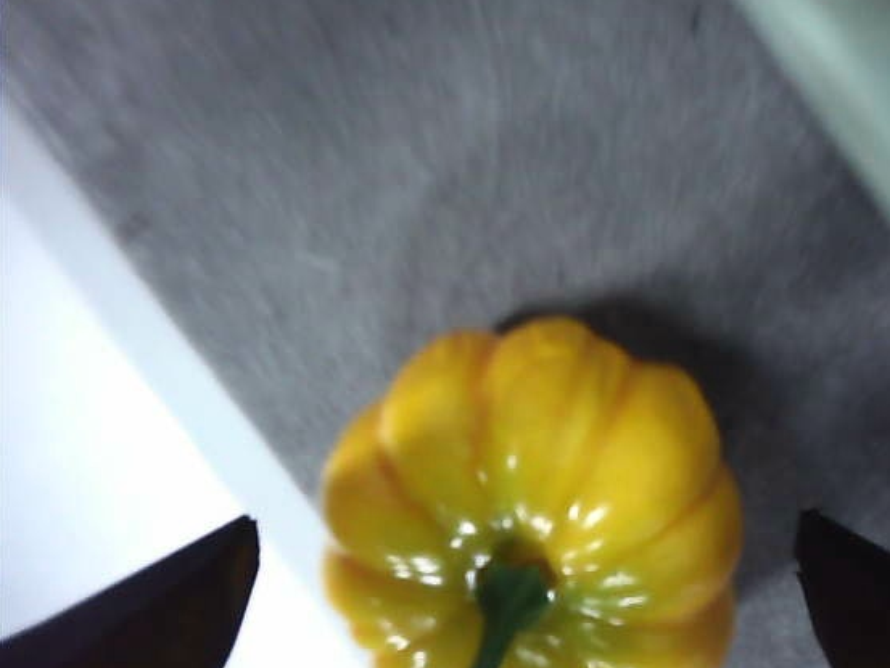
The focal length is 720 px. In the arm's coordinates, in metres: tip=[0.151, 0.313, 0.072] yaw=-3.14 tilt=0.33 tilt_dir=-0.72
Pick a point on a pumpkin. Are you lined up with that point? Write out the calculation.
Pumpkin: at (539, 535)
Spot straight below the gripper: (532, 537)
Error right in the picture: about 0.003 m
Error up in the picture: about 0.003 m
Picture right, in the arm's axes = (cos(yaw), sin(yaw)) = (cos(-3.14), sin(-3.14)) = (-1.000, -0.002)
Picture up, in the arm's axes = (-sin(yaw), cos(yaw)) = (0.002, -1.000)
Move = error right * picture right + error up * picture up = 0.003 * (-1.000, -0.002) + 0.003 * (0.002, -1.000) = (-0.003, -0.003) m
New position = tip + move = (0.151, 0.313) + (-0.003, -0.003) = (0.148, 0.310) m
Length of the move = sqrt((-0.003)^2 + (-0.003)^2) = 0.004 m
Lined up (within 0.02 m)? 0.004 < 0.02, so yes
